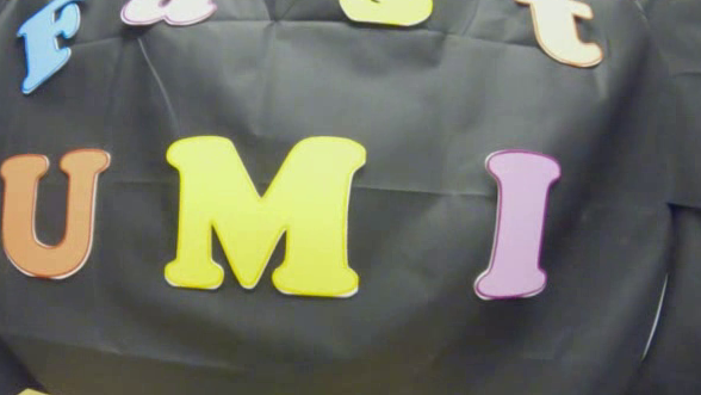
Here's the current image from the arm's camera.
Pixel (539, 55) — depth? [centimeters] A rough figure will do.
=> It's 70 cm away.
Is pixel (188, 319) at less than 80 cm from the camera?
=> Yes.
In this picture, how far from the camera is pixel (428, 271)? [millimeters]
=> Around 644 mm.
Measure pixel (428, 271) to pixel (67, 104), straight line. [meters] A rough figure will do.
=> Straight line: 0.82 m.
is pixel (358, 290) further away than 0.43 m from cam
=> Yes.
